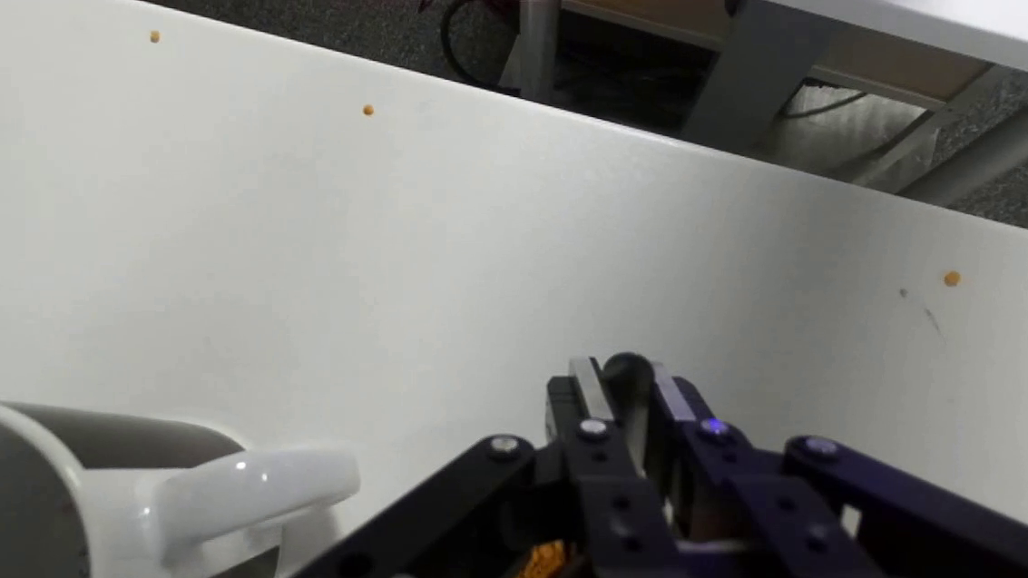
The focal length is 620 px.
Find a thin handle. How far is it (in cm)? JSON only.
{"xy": [252, 486], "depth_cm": 14.8}
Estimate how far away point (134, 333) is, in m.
0.239
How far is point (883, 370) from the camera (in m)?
0.225
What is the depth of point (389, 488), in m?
0.223
